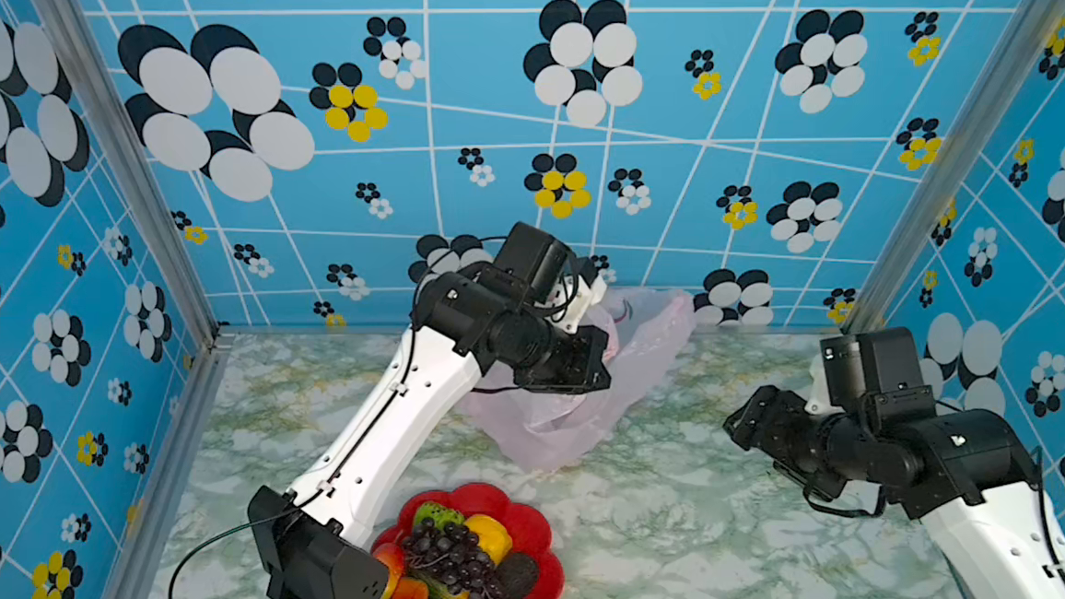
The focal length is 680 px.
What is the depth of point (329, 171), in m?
1.034
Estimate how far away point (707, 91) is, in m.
0.935
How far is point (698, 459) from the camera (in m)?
1.055
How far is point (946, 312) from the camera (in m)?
1.027
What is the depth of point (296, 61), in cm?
90.5
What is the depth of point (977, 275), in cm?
96.4
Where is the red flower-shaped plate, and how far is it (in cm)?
(526, 526), 93.3 cm
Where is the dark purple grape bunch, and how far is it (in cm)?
(450, 551), 84.8 cm
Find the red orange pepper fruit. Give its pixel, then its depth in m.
(409, 597), 0.842 m
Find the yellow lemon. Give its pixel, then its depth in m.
(494, 539), 0.898 m
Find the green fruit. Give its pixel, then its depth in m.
(441, 514), 0.915 m
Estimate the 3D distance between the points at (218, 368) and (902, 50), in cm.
113.9
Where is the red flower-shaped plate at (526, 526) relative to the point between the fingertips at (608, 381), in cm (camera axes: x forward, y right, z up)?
15.3, -8.6, -19.7
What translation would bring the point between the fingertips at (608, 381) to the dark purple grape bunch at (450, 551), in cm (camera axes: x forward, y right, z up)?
6.8, -18.6, -21.1
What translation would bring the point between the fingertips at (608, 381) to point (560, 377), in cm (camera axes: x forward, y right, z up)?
-8.0, -6.3, 0.4
